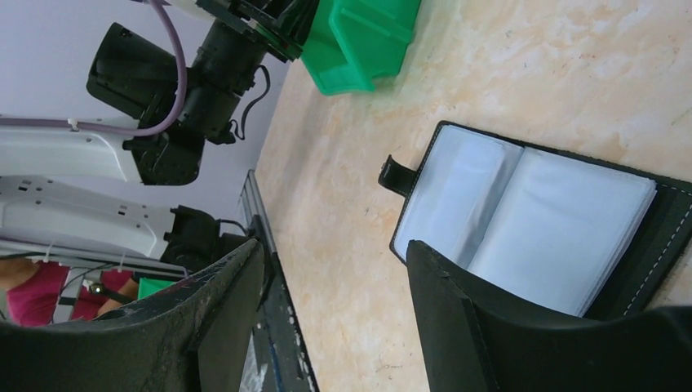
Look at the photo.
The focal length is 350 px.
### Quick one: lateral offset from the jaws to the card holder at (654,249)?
right 11.5 cm

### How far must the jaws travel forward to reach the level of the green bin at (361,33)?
21.7 cm

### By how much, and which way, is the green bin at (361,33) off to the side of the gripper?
right 1.8 cm

